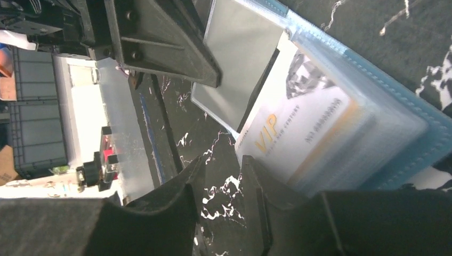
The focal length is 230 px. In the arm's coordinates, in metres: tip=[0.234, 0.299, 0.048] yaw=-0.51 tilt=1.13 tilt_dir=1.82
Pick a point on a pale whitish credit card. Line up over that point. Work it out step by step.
Pale whitish credit card: pixel (301, 108)
Spot straight below the gripper: (264, 151)
Error right in the picture ≈ 0.049 m
Error up in the picture ≈ 0.035 m
Picture right, in the arm's axes = (cos(yaw), sin(yaw)) = (cos(-0.51), sin(-0.51)) = (0.873, -0.488)
Picture up, in the arm's axes = (-sin(yaw), cos(yaw)) = (0.488, 0.873)
Move = error right × picture right + error up × picture up = 0.049 × (0.873, -0.488) + 0.035 × (0.488, 0.873) = (0.060, 0.007) m
New position = tip + move = (0.234, 0.299) + (0.060, 0.007) = (0.294, 0.306) m
Distance to move = √(0.060² + 0.007²) = 0.060 m
Lined up already (within 0.02 m)? 0.060 ≥ 0.02, so no
